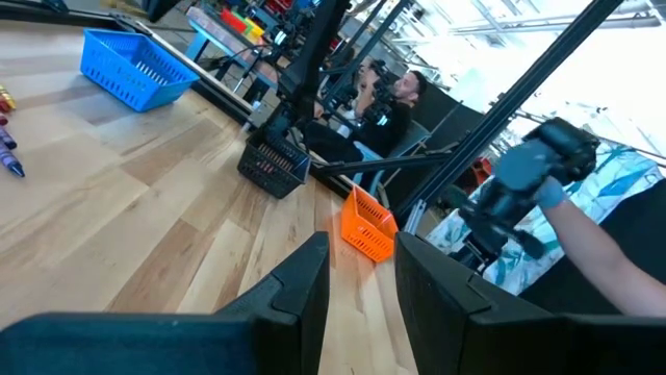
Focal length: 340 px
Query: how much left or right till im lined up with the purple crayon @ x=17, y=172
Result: left: 26.9 centimetres
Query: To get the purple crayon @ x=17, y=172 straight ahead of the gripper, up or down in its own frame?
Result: down
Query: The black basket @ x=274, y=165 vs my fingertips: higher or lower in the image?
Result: higher
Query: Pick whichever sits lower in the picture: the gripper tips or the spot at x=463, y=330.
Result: the spot at x=463, y=330
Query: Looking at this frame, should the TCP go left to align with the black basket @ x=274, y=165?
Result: yes
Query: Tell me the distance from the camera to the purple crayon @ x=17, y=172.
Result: about 27.1 centimetres
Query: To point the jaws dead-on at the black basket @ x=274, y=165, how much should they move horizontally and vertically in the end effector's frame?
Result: left: 10.7 centimetres / down: 8.8 centimetres
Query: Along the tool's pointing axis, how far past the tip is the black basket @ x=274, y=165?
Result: about 41.2 centimetres
